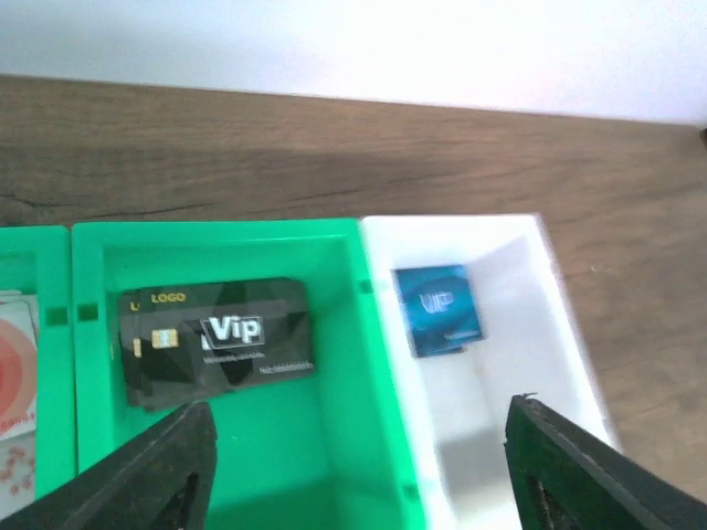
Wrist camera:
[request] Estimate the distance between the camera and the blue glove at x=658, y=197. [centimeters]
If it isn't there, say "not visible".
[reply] not visible
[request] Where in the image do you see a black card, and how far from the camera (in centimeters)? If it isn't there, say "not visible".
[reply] x=214, y=340, 22.0 cm
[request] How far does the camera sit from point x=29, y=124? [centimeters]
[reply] 24.3
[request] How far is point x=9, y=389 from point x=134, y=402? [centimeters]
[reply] 4.7
